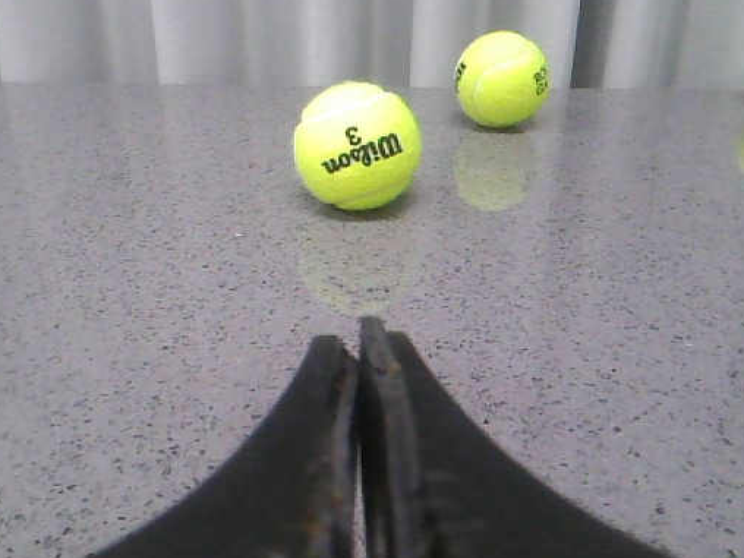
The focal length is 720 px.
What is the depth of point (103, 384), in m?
0.246
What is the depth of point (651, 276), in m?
0.319
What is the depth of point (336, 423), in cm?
8.7
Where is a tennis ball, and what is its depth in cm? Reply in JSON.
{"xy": [355, 145], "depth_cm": 34.5}
